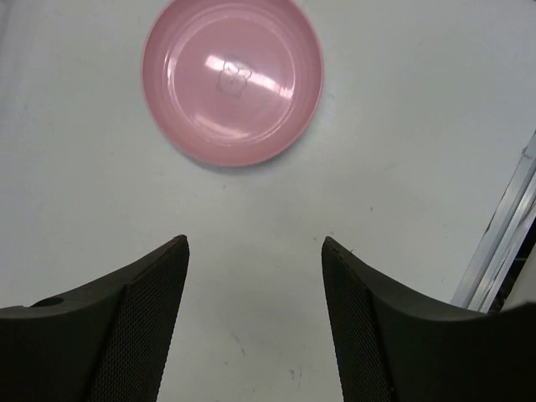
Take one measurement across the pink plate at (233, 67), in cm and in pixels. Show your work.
True size ≈ 20.0 cm
Opposite edges: (142, 82), (322, 82)
Size in pixels = 322 − 142 = 180 px
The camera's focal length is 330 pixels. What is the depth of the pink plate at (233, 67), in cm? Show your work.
Distance from the camera = focal length × true size ÷ size in pixels = 330 × 20.0 ÷ 180 = 36.7 cm
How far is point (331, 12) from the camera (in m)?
0.379
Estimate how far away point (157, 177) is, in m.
0.400
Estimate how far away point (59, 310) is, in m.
0.066
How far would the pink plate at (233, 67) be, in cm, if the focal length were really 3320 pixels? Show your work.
Distance from the camera = focal length × true size ÷ size in pixels = 3320 × 20.0 ÷ 180 = 368.9 cm
